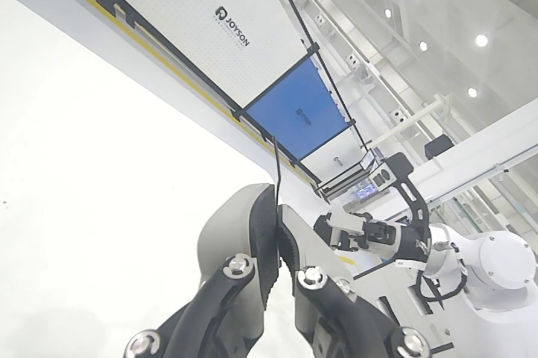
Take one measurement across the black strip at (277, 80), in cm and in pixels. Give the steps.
Real size ≈ 84.1 cm
Endpoints: (246, 110), (317, 45)
Size in pixels = √((317 − 246)² + (110 − 45)²) = 96 px
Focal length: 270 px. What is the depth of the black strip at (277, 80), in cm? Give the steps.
Depth = focal length × real size / size in pixels = 270 × 84.1 / 96 = 236.5 cm
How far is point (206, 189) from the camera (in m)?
0.48
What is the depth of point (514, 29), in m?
3.35
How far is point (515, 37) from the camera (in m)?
3.40
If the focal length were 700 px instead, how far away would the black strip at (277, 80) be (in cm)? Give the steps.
Depth = focal length × real size / size in pixels = 700 × 84.1 / 96 = 613.2 cm
